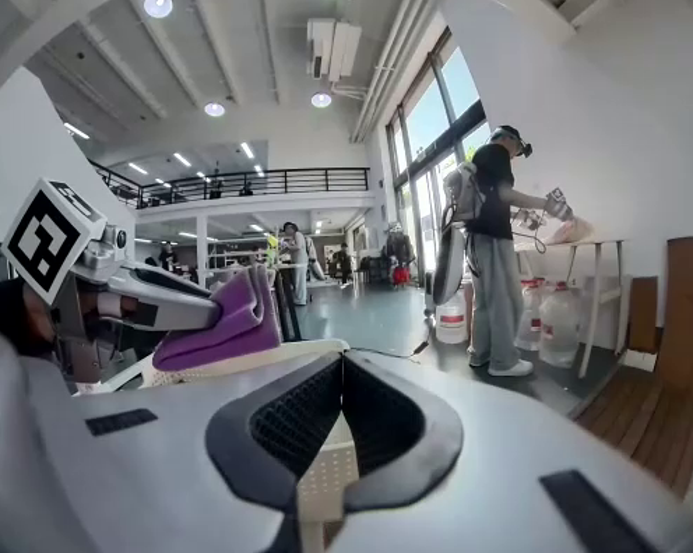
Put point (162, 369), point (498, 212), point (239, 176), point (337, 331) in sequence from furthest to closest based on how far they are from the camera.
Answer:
point (239, 176) → point (337, 331) → point (498, 212) → point (162, 369)

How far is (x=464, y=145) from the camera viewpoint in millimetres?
2483

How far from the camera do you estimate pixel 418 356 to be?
150.2cm

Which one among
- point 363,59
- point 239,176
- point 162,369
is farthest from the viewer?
point 239,176

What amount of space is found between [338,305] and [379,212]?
117.14 inches

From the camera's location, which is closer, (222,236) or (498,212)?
(498,212)

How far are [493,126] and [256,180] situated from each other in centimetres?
578.0

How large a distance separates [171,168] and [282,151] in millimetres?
3794

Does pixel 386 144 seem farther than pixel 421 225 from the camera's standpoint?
Yes

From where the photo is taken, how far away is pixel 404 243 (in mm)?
4032

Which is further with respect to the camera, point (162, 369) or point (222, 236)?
point (222, 236)

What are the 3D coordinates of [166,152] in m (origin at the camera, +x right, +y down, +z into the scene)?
(-5.415, -3.539, 4.516)

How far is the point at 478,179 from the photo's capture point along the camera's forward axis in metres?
0.959

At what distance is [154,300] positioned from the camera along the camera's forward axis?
0.132 metres

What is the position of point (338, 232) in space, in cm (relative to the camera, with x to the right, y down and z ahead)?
(-23.7, -135.5, 643.0)

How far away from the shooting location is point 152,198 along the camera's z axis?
479.7 centimetres

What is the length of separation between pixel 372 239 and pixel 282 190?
9.413 feet

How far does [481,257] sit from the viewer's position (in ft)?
3.478

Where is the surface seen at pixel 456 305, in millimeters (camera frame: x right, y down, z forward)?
(870, 242, 1592)

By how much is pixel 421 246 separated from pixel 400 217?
1.110m

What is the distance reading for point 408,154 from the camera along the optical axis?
396.3 cm

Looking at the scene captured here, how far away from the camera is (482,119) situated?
77.35 inches

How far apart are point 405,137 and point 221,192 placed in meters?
5.229
